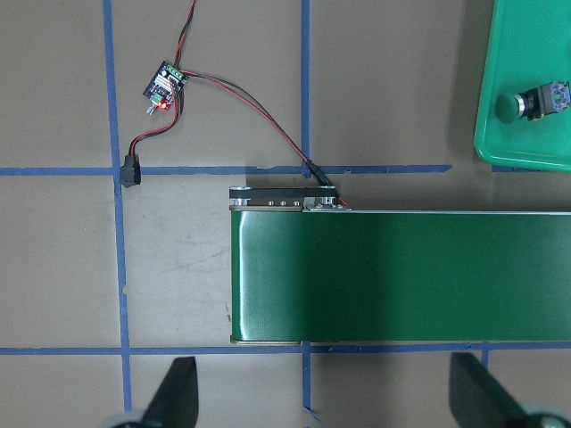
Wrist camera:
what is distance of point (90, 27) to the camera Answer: Around 0.50 m
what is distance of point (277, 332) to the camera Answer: Around 0.47 m
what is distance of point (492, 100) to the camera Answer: Around 0.51 m
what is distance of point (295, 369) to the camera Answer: Around 0.55 m
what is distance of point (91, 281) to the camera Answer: Around 0.54 m
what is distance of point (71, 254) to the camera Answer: Around 0.53 m
